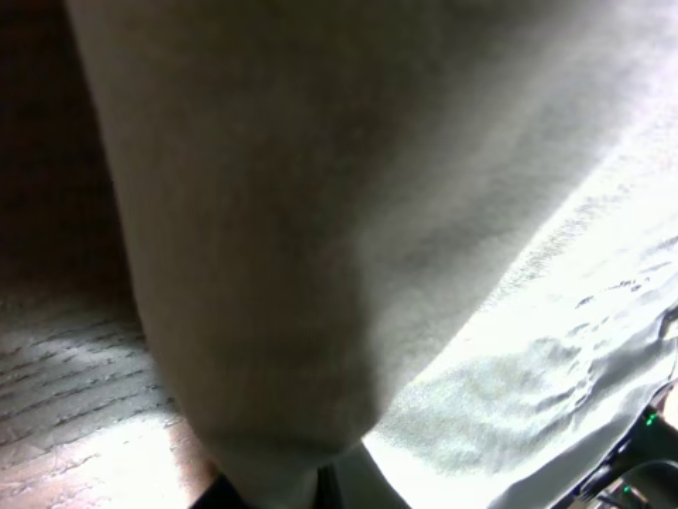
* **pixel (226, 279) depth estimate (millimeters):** 70
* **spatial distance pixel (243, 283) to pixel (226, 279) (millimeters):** 3
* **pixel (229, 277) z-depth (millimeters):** 70
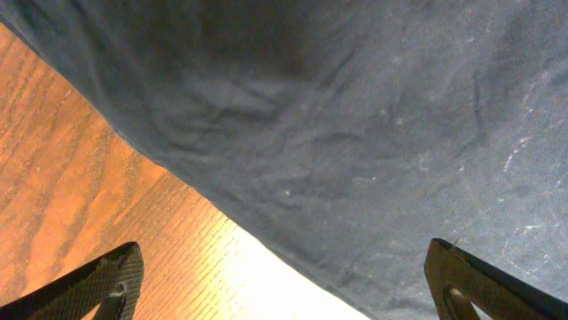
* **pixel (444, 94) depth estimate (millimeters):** 176
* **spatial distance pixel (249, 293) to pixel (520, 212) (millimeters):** 198
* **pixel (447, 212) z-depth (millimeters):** 196
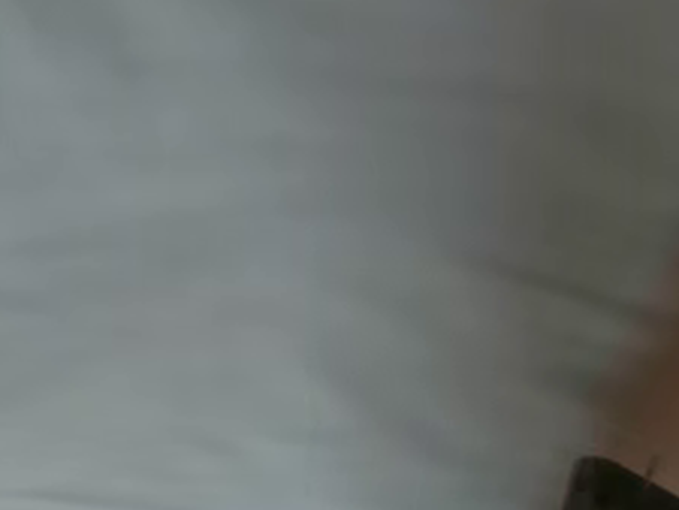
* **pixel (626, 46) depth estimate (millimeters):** 230
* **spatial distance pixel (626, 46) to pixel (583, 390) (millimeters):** 98
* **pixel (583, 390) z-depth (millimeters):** 284
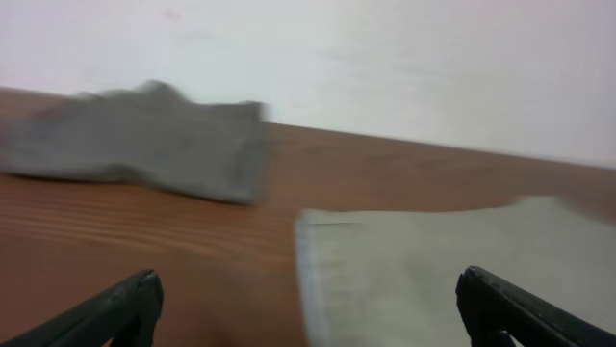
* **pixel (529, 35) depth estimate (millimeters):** 533
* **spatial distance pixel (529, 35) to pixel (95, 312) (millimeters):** 685
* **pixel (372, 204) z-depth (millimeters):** 428
